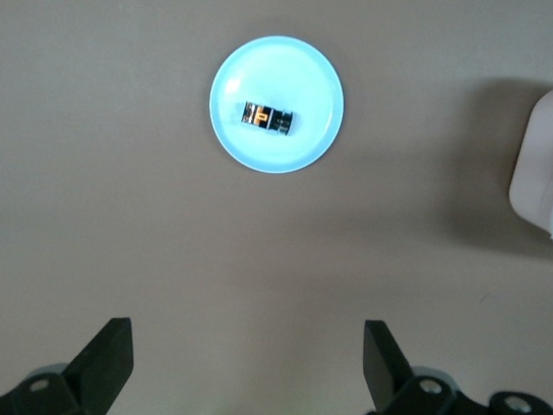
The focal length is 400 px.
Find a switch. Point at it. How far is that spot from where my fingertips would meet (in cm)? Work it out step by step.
Where the fingertips would meet: pixel (247, 341), depth ≈ 16.4 cm
Switch: pixel (268, 119), depth ≈ 52.8 cm
Forward = object depth - fingertip depth = 52.8 - 16.4 = 36.4 cm
Right of the fingertips ≈ 0.5 cm
Down from the fingertips ≈ -16.0 cm
Total distance = √(forward² + right² + down²) = √(36.4² + 0.5² + (-16.0)²) = 39.8 cm
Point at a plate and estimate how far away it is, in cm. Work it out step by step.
Position in the image: (280, 64)
Edges: (277, 36), (277, 173)
Size in the image = 173 - 36 = 137 px
Real size ≈ 18.7 cm
Distance = focal length · real size / size in the image = 400 · 18.7 / 137 = 54.6 cm
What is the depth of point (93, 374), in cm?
11.8
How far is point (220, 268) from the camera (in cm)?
61.2
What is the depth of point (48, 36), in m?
0.541
